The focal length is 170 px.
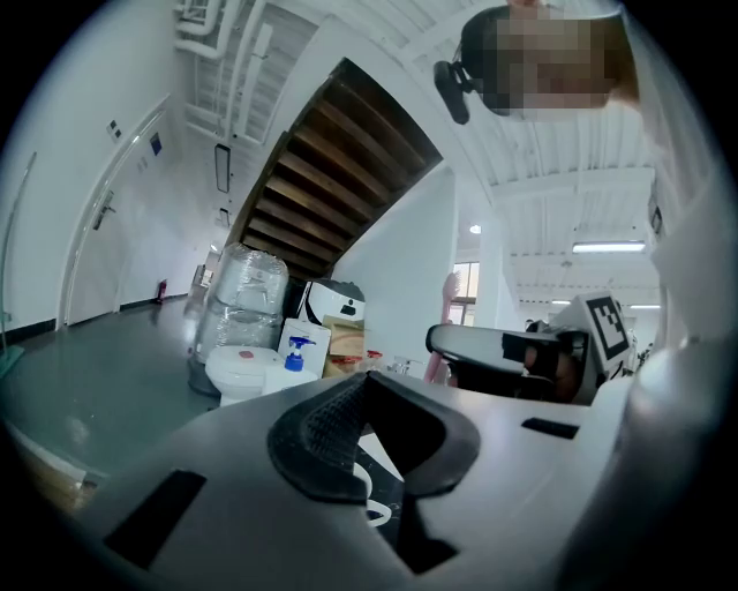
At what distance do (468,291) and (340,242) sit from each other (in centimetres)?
362.7

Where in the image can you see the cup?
[375,508]

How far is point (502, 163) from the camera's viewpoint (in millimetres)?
1292

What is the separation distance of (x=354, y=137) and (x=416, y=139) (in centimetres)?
59.5

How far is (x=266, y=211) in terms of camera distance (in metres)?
1.58

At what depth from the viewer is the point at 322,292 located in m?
1.41

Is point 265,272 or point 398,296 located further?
point 398,296

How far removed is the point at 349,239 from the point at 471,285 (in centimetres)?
355.3

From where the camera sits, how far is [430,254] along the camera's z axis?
138.4 centimetres

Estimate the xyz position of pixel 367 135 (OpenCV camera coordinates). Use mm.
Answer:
(-11, -1387, 1233)

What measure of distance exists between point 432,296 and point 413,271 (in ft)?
0.97

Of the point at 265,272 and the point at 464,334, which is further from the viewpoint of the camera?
the point at 265,272

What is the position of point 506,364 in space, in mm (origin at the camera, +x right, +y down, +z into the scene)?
(100, 52, 101)

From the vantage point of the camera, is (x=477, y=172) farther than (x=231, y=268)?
Yes

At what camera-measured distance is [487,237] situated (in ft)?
6.05

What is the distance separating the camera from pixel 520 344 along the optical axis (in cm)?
9.9

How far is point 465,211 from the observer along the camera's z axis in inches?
73.74

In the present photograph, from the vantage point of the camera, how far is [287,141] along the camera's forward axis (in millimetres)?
1095
